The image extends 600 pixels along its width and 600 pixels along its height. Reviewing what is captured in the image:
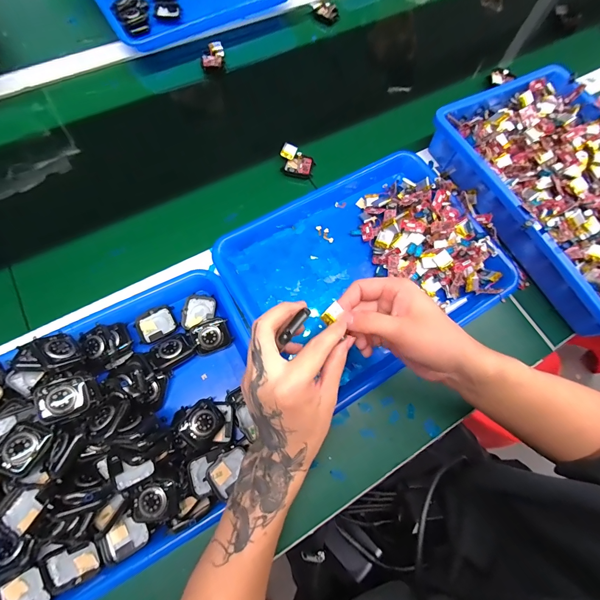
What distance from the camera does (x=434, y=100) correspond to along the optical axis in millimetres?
1330

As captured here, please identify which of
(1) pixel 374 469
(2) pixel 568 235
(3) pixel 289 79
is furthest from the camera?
(3) pixel 289 79

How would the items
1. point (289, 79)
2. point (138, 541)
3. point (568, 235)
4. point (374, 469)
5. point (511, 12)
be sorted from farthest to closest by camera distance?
point (511, 12) → point (289, 79) → point (568, 235) → point (374, 469) → point (138, 541)

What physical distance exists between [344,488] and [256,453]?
13.2 cm

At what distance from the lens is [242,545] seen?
243mm

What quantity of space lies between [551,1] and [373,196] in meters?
1.141

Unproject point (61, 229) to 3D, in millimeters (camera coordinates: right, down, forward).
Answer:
(-666, -196, 867)

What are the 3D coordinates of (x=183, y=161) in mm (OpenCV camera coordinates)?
(-365, -435, 973)

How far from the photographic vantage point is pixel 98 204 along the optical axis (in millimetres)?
901

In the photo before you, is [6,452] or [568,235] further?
[568,235]

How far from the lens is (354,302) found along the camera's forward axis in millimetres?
296

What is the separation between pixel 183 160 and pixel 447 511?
1.061 metres

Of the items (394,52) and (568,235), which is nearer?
(568,235)

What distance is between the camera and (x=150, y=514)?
280 mm

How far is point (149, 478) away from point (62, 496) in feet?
0.240

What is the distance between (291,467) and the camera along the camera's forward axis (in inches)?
9.82

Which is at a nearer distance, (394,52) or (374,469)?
(374,469)

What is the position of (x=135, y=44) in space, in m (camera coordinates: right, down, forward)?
(-0.267, -0.415, 0.505)

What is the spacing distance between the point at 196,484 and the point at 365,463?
0.585 ft

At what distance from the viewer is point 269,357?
0.235 m

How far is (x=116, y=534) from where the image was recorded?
0.953ft

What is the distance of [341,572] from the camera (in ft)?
1.235

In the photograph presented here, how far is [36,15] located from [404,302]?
78.7 cm
